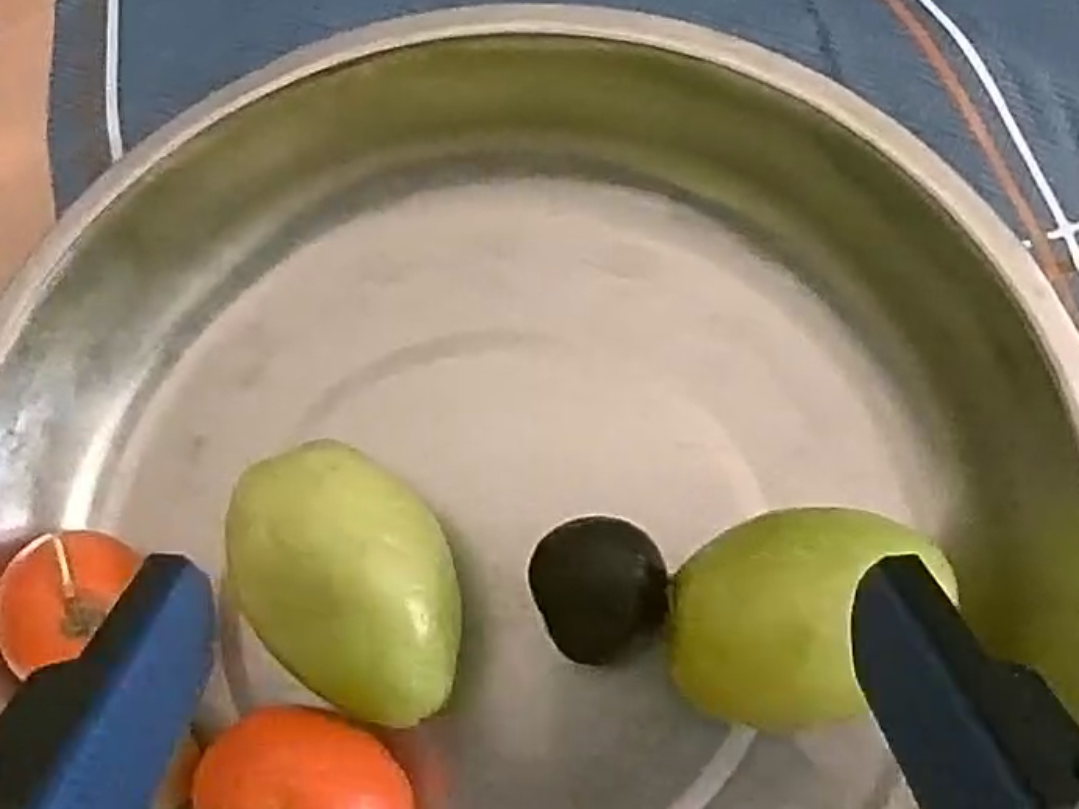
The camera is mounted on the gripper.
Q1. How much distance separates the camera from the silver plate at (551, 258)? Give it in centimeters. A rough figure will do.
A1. It's roughly 21 centimeters from the lens.

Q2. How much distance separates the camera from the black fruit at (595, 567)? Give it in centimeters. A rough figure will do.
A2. It's roughly 16 centimeters from the lens.

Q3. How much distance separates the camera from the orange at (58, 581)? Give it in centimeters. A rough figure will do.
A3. It's roughly 16 centimeters from the lens.

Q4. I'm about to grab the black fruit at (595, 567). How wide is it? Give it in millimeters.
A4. Close to 24 millimeters.

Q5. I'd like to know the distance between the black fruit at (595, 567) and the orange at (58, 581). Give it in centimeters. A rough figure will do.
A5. Around 10 centimeters, point to point.

